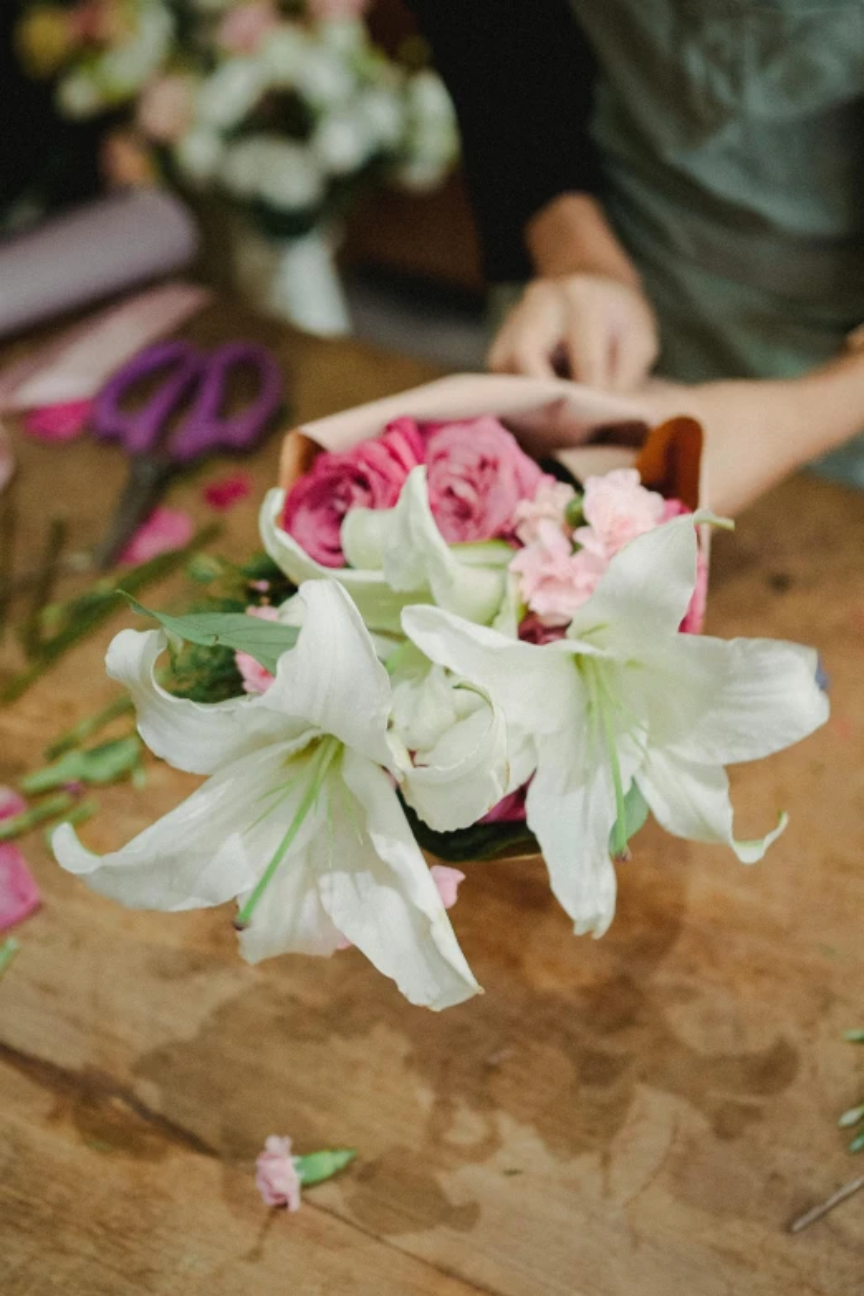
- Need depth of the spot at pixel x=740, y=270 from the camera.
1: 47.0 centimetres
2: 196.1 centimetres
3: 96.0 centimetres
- 3
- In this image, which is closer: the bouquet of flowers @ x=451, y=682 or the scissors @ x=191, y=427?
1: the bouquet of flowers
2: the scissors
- 1
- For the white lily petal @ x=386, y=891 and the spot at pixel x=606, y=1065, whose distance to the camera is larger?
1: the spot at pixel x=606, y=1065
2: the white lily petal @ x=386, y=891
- 1
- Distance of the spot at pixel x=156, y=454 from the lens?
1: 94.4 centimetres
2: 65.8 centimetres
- 1
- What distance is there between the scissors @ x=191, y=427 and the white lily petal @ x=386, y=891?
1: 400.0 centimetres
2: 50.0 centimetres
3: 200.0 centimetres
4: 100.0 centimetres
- 2
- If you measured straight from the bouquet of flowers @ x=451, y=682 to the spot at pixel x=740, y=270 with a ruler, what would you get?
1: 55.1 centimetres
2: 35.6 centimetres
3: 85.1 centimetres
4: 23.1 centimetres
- 1
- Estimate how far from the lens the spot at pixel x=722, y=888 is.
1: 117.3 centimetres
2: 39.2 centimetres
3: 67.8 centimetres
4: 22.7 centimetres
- 3
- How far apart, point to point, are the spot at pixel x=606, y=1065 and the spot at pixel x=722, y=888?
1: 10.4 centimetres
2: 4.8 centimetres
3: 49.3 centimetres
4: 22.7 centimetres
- 1
